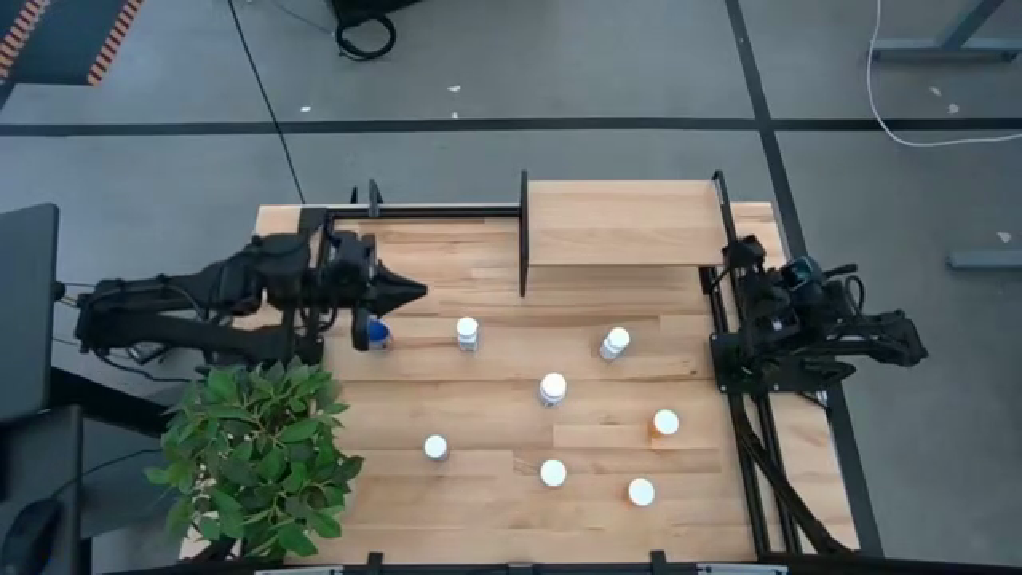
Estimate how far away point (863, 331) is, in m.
0.850
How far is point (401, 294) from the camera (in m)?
0.714
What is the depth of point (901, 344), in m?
0.868
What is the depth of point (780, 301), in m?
0.706
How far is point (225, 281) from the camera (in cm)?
66.8
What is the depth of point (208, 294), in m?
0.665
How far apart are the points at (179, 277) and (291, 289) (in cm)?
17.1
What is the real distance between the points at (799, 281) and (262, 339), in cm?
87.3
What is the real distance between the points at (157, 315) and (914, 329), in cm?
127.9
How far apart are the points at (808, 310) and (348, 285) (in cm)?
67.8
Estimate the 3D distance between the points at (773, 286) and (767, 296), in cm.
4.6
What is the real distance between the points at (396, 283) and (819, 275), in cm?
60.3
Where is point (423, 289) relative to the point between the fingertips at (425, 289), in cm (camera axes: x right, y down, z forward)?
-0.1, 0.0, -0.9
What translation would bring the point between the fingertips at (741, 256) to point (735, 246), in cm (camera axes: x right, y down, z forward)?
0.3, -1.6, 2.7
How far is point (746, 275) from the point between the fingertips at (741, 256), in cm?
3.3
